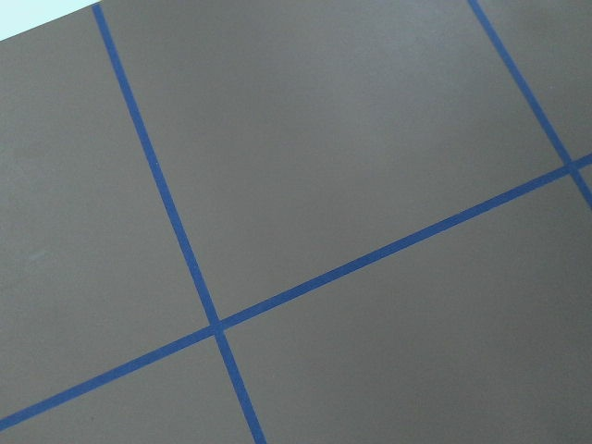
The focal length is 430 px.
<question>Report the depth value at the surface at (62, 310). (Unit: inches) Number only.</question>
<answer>17</answer>
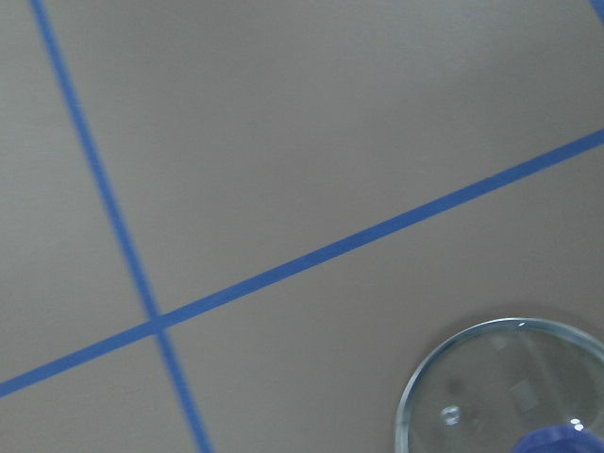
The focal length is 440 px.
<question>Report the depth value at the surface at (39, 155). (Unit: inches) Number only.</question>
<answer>14</answer>
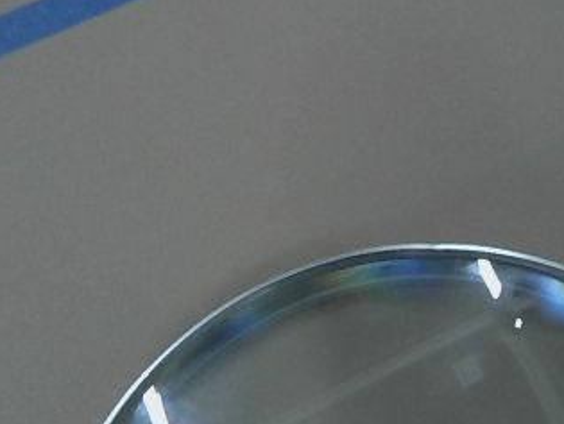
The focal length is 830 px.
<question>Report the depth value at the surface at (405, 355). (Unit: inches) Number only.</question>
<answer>8</answer>
